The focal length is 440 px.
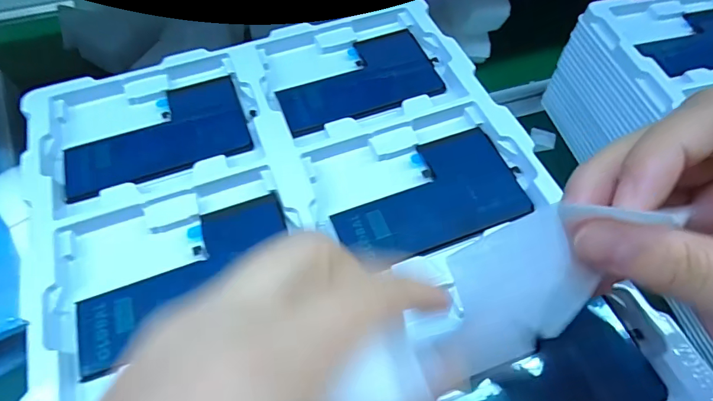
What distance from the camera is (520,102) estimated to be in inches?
19.15

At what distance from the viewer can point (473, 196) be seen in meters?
0.25

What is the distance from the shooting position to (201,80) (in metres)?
0.30

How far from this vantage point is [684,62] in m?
0.36

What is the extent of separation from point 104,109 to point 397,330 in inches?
10.13

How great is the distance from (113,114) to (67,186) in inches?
2.20

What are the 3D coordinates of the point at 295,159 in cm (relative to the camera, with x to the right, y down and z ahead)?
(-3.6, -2.4, 25.6)

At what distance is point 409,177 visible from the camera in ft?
0.85

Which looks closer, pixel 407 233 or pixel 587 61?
pixel 407 233

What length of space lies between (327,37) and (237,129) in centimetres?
10.0

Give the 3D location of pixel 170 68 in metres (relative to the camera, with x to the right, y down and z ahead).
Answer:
(-0.125, -0.089, 0.294)

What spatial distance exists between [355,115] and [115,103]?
15.7 cm

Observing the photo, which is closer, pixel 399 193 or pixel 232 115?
pixel 399 193

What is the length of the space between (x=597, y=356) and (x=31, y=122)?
1.123 ft

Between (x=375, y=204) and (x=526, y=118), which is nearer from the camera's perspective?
(x=375, y=204)

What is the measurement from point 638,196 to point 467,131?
0.16 meters

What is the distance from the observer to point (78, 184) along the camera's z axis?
252 millimetres

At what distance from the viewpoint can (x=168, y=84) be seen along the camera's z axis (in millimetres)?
293

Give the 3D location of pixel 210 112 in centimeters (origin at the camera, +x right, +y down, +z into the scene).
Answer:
(-9.5, -5.7, 28.4)

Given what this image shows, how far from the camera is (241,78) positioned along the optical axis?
289 millimetres

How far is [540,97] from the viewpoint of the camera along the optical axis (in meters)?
0.47

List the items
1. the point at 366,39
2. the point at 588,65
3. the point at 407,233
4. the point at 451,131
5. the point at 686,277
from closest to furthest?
the point at 686,277
the point at 407,233
the point at 451,131
the point at 366,39
the point at 588,65

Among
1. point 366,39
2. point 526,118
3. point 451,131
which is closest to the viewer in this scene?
point 451,131
